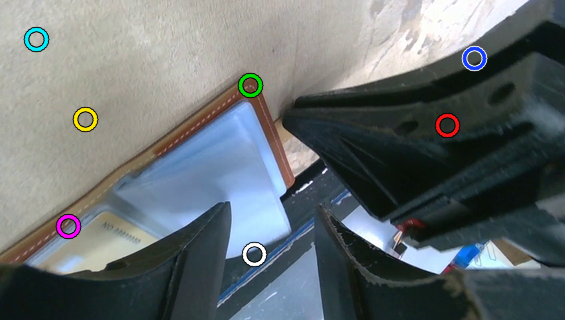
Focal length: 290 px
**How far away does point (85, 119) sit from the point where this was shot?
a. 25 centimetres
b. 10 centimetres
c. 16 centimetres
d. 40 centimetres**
b

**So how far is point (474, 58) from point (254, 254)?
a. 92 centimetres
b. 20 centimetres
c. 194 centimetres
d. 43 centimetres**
b

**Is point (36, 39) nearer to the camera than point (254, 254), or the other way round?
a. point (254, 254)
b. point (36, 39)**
b

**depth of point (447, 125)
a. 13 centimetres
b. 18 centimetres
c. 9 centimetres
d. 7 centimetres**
c

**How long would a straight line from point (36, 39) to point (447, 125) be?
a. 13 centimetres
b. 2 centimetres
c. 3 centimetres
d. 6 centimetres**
a

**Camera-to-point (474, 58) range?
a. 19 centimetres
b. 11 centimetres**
b

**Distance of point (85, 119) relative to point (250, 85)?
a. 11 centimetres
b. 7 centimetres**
b

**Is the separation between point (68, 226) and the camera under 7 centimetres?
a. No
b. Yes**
a

